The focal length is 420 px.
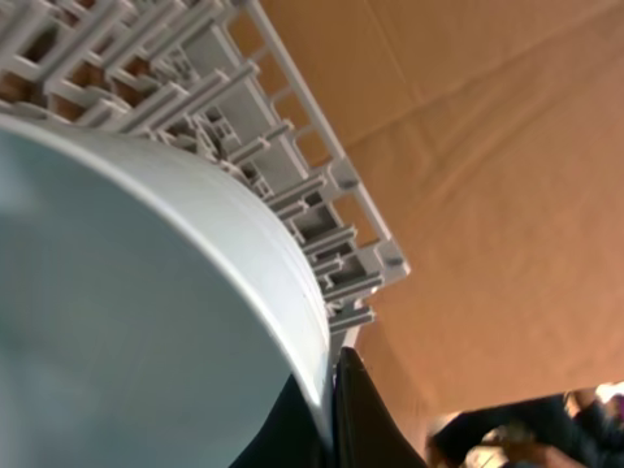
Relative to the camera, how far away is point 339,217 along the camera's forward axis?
466 millimetres

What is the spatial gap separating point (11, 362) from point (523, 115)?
445 millimetres

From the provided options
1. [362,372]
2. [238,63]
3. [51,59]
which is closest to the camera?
[362,372]

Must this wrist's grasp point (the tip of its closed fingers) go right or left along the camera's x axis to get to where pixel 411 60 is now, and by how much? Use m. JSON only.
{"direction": "right", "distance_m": 0.100}

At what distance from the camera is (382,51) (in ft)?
1.41

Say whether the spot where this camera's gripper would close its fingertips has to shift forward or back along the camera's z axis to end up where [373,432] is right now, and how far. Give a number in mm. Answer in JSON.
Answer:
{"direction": "back", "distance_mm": 35}

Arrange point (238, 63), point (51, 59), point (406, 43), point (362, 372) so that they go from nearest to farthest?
1. point (362, 372)
2. point (51, 59)
3. point (238, 63)
4. point (406, 43)

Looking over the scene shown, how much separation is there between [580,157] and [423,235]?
0.18 metres

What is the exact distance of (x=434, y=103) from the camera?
1.431 feet

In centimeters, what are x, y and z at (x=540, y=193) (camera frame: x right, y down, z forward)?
(24.3, -4.4, 44.2)

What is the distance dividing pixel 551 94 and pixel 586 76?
3.1cm

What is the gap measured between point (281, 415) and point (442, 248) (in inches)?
18.41

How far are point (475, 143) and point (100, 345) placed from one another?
0.41 m

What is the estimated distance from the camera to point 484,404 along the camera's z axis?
0.59 meters

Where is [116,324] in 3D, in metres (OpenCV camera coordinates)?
(-0.057, 0.026, 0.124)

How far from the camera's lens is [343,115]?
0.47 metres

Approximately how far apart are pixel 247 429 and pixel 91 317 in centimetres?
5.6

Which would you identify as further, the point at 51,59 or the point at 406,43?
the point at 406,43

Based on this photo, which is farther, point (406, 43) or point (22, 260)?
point (406, 43)

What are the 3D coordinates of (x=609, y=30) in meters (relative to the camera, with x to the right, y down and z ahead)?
(0.261, -0.179, 0.363)

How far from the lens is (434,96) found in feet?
1.42

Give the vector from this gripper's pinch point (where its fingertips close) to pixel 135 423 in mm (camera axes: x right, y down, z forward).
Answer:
(-54, 23, 33)

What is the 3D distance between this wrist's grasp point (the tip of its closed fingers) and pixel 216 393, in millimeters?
44

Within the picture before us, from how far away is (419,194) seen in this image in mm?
484

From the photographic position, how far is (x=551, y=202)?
0.44 meters

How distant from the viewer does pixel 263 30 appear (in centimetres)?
37.4

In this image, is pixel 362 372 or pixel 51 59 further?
pixel 51 59
